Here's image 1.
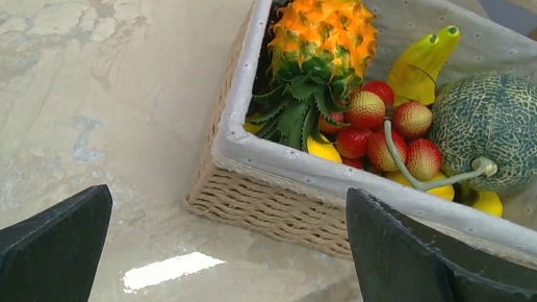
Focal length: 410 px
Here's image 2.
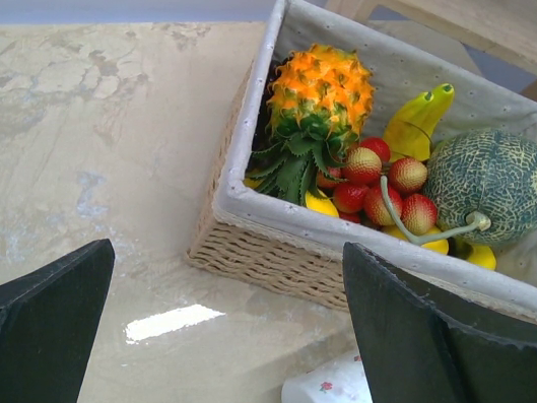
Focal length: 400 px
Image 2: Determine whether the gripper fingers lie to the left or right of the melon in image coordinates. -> left
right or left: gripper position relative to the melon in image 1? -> left
